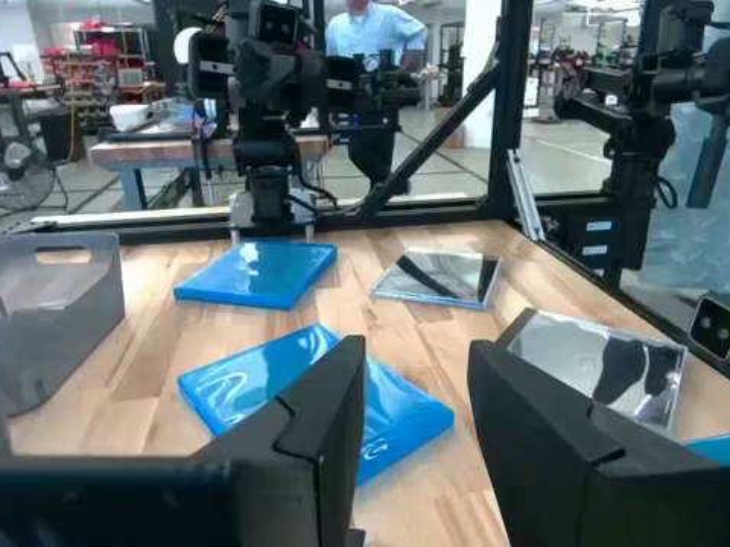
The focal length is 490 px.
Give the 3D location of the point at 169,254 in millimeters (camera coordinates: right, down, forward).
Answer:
(-267, -26, 684)

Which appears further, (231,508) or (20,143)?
(20,143)

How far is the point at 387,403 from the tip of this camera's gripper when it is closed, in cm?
25.8

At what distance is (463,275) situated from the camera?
1.923ft

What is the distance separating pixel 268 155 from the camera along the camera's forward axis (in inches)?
27.67

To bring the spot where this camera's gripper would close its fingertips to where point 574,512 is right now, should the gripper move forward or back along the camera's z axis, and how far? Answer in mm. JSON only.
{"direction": "back", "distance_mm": 46}

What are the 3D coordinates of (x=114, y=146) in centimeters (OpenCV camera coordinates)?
(-84.9, -43.1, 169.9)

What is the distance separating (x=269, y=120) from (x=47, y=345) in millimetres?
410

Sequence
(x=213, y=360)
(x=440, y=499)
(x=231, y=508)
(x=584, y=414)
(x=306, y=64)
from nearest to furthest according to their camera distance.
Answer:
(x=231, y=508)
(x=584, y=414)
(x=440, y=499)
(x=213, y=360)
(x=306, y=64)

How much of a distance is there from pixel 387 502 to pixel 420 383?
121 mm

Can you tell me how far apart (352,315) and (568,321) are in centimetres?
21.5

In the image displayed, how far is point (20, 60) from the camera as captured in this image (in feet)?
14.094

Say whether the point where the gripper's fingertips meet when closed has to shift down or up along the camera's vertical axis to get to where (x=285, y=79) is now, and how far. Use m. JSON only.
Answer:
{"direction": "up", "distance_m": 0.216}

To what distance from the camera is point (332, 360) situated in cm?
9.1

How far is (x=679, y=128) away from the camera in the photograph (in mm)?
785

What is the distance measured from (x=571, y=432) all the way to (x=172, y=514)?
52 millimetres

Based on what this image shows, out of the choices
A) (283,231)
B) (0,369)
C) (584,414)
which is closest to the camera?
(584,414)

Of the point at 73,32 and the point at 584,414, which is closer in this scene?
the point at 584,414

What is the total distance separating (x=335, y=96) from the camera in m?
0.576

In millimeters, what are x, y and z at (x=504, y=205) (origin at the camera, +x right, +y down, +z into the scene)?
(222, -107, 776)

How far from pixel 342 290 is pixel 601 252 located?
51.0 cm

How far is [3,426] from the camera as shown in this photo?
1.030 feet

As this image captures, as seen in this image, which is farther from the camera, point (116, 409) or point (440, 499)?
point (116, 409)

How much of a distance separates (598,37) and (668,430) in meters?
4.668

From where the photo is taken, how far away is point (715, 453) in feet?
0.999

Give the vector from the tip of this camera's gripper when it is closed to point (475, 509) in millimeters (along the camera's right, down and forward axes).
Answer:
(50, 118, 174)

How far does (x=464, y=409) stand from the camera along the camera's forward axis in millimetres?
366
